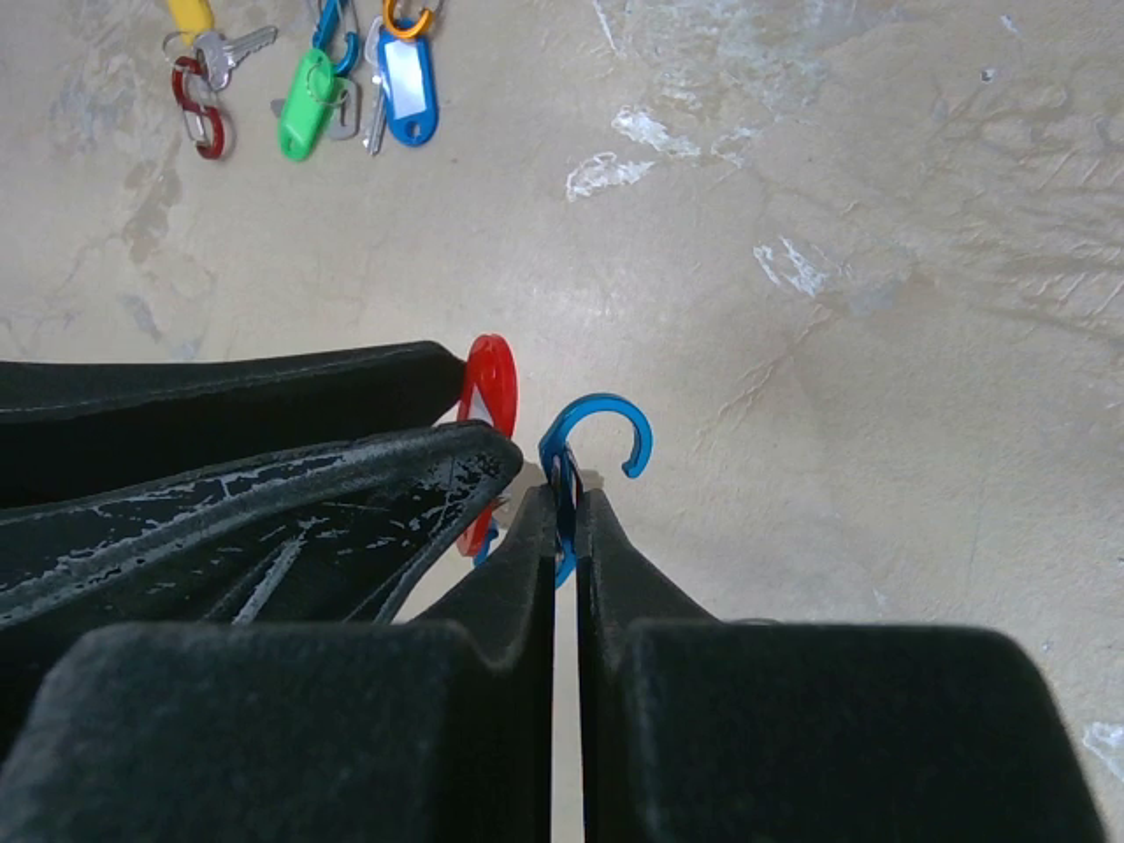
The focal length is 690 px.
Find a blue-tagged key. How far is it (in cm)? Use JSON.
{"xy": [404, 60], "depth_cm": 27.1}
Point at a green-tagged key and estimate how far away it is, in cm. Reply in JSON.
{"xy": [313, 88], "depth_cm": 28.9}
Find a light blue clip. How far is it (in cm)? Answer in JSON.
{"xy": [571, 492], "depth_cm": 13.9}
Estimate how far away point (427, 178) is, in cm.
27.7
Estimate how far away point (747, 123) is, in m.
0.22
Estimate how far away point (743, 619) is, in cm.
23.9
